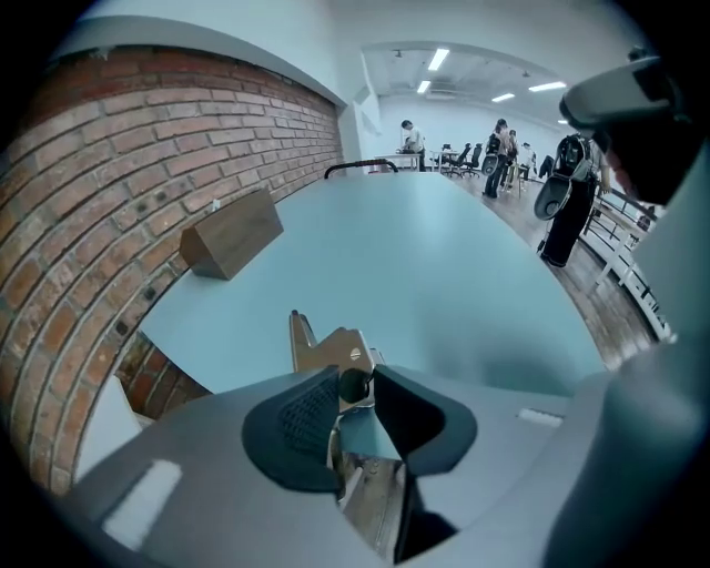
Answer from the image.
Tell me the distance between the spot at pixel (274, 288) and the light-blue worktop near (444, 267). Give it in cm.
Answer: ~24.5cm
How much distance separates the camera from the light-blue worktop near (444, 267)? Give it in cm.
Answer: ~21.7cm
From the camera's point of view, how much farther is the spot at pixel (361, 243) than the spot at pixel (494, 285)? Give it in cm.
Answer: ~11.1cm
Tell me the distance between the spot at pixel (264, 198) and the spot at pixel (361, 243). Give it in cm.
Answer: ~24.0cm
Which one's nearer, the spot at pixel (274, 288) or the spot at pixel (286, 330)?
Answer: the spot at pixel (286, 330)
